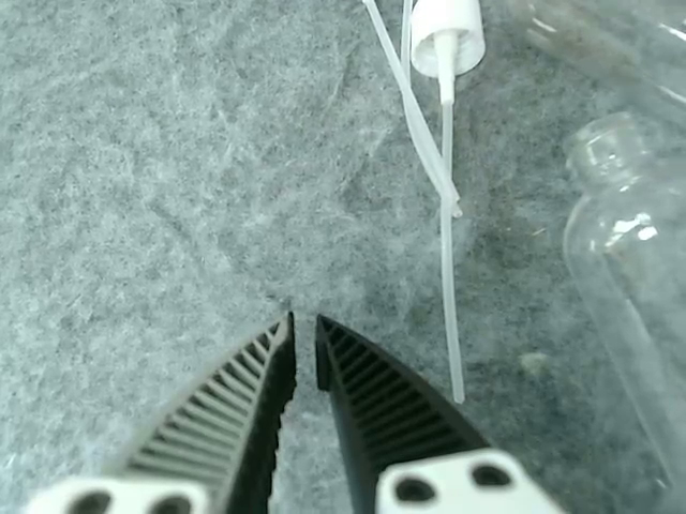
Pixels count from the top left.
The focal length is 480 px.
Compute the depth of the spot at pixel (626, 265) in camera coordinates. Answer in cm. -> 13.0 cm.
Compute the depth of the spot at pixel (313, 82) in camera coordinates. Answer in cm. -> 15.7 cm.
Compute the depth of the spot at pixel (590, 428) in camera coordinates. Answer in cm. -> 12.8 cm.
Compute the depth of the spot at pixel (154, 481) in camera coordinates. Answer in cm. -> 7.5 cm.
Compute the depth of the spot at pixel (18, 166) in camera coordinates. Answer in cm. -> 17.5 cm.
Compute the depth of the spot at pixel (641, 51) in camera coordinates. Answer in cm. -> 14.0 cm.
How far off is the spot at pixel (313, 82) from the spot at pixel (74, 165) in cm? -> 9.0 cm.
